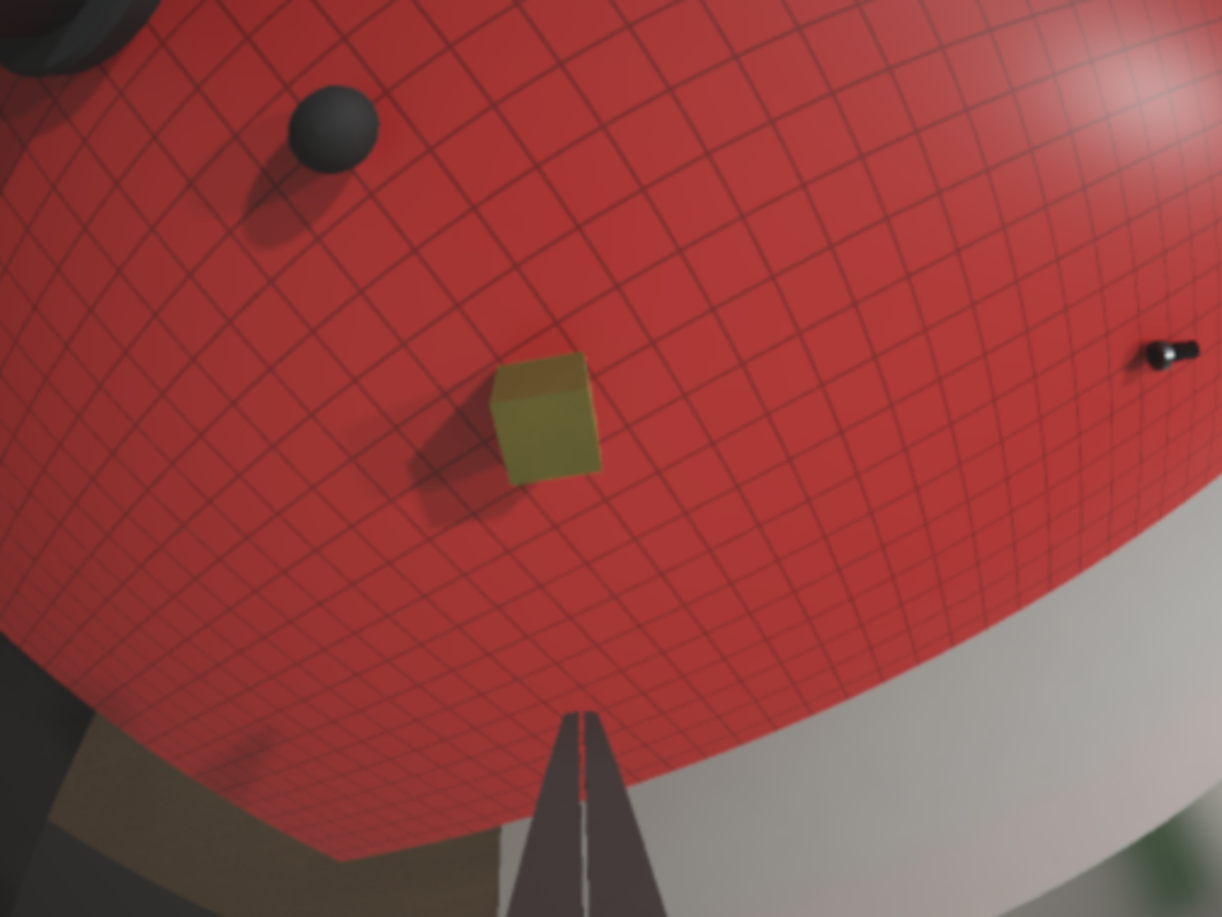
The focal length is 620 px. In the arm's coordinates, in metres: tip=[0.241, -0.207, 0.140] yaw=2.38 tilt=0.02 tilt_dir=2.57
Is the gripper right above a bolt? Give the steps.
Bolt: at (1169, 352)
Where the gripper would land: (570, 468)
Offset right in the image ≈ 0.283 m
Offset up in the image ≈ 0.051 m
Image right, in the arm's axes = (cos(yaw), sin(yaw)) = (cos(2.38), sin(2.38)) = (-0.724, 0.690)
Image up, in the arm's axes = (-sin(yaw), cos(yaw)) = (-0.690, -0.724)
Move = offset right · image right + offset up · image up = 0.283 · (-0.724, 0.690) + 0.051 · (-0.690, -0.724) = (-0.240, 0.158) m
New position = tip + move = (0.241, -0.207) + (-0.240, 0.158) = (0.001, -0.049) m
Length of the move = √((-0.240)² + 0.158²) = 0.287 m
Lined up (within 0.02 m)? 0.287 ≥ 0.02, so no
